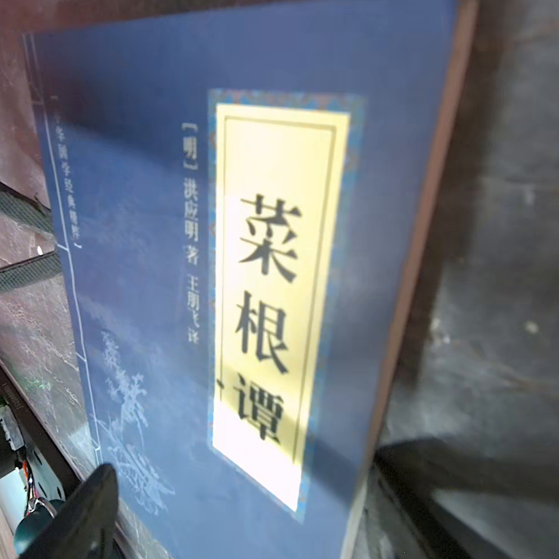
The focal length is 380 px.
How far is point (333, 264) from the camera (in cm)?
7.4
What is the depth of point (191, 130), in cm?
8.8
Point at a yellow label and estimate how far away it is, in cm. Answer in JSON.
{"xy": [278, 146], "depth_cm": 7.4}
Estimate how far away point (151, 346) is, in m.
0.13
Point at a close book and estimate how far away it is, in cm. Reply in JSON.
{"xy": [245, 134], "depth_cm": 7.9}
